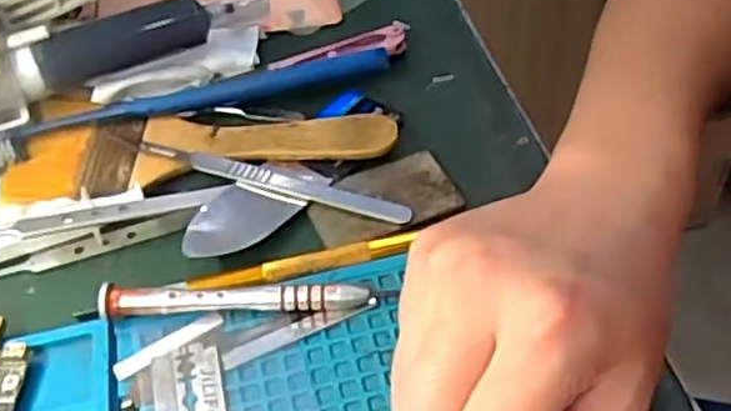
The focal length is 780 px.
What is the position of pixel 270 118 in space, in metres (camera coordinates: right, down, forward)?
(-0.043, -0.040, 0.362)

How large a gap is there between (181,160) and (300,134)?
5.1 cm

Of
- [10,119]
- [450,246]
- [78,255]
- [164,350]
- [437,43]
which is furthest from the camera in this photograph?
[437,43]

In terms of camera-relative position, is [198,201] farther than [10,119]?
No

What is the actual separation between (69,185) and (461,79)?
18.2cm

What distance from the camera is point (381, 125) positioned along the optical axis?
1.111 ft

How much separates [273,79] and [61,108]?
0.309 feet

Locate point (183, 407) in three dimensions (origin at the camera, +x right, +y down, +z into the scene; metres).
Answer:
(-0.060, 0.067, 0.265)

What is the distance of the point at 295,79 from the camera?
14.07 inches

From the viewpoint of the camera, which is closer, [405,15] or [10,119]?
[10,119]

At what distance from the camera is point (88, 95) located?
0.37 m

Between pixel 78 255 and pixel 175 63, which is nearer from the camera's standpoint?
pixel 78 255

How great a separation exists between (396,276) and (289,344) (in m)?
0.05

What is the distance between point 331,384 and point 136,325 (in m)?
0.07

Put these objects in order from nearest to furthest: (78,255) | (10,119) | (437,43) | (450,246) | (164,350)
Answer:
(450,246)
(164,350)
(78,255)
(10,119)
(437,43)

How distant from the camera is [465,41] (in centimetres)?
39.0

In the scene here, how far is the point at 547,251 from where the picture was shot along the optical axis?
22.3 centimetres

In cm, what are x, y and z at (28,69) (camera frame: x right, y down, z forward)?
(-14.1, -5.7, 33.7)

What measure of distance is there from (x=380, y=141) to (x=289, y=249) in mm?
63

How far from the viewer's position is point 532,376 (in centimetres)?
20.2

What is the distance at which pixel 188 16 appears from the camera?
1.182ft

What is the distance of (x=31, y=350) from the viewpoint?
0.926 feet

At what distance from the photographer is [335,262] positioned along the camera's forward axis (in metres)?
0.30
